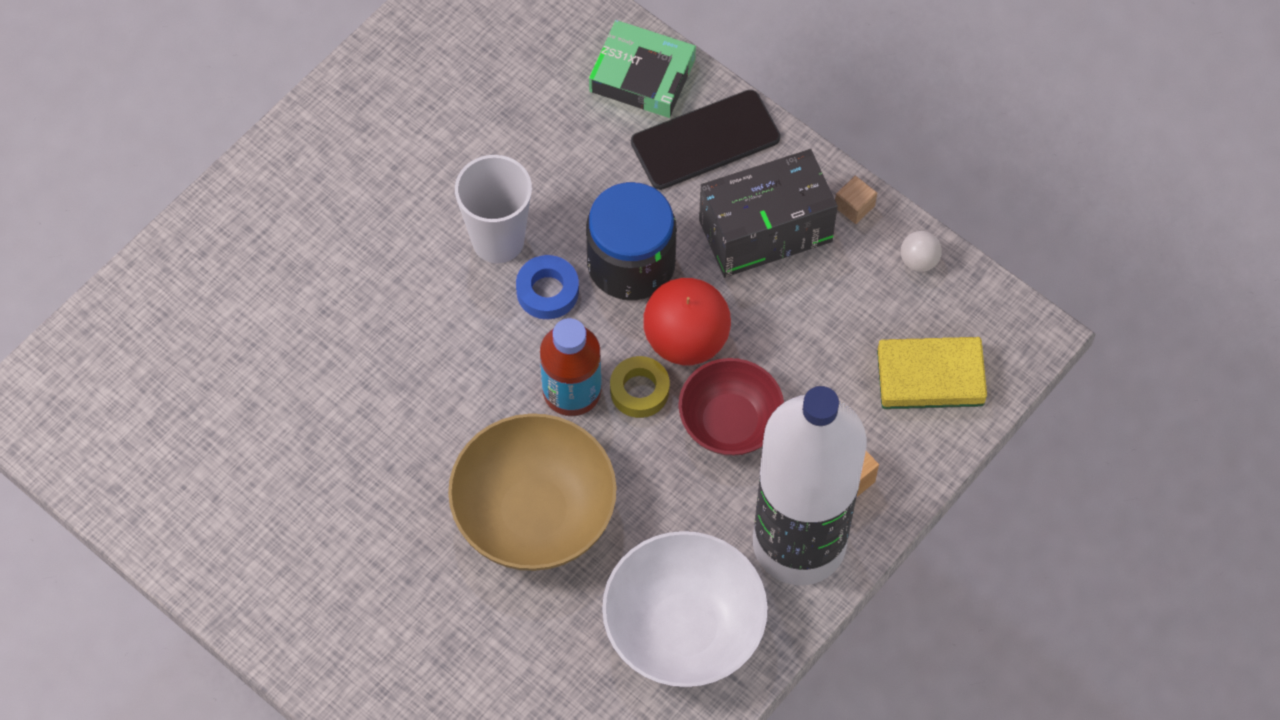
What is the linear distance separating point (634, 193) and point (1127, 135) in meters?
1.073

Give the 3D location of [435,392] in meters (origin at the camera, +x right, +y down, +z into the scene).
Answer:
(-0.197, 0.031, 2.536)

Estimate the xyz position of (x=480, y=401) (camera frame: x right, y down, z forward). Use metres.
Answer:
(-0.153, 0.040, 2.532)

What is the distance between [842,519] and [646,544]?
194mm

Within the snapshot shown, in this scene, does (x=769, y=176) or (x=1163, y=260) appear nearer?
(x=769, y=176)

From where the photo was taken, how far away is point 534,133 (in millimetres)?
2661

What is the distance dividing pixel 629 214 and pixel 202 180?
0.447 m

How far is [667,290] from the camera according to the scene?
98.61 inches

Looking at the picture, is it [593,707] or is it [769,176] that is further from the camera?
[769,176]

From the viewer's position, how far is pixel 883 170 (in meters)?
3.358

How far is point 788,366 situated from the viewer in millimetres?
2549

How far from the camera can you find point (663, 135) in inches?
104.39

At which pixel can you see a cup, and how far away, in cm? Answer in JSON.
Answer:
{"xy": [494, 206], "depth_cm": 259.7}

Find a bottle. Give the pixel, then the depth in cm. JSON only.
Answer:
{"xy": [808, 487], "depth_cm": 224.3}

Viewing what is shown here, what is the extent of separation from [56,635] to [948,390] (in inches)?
46.00

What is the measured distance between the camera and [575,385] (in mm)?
2463

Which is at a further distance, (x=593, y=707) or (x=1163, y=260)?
(x=1163, y=260)

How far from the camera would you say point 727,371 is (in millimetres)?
2525

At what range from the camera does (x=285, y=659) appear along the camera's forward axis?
2.418 metres
